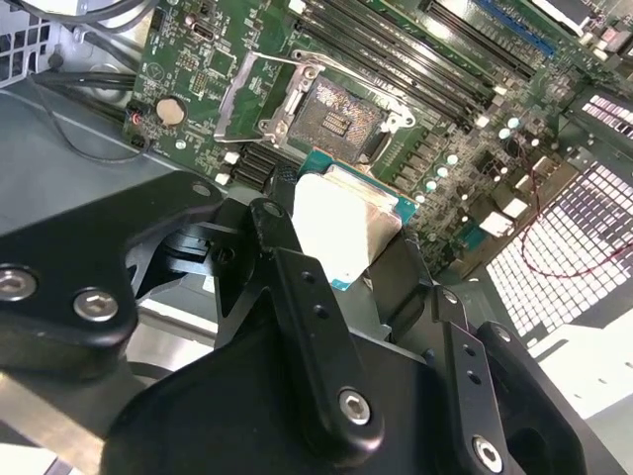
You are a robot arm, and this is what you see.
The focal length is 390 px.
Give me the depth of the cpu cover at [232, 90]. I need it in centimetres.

28.5 cm

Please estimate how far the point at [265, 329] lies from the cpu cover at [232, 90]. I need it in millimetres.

246 mm

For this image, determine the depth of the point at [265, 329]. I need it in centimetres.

7.8 cm

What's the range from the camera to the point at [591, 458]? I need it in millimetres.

80 mm

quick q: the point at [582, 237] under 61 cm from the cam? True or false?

True

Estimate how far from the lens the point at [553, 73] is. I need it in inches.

10.7 in

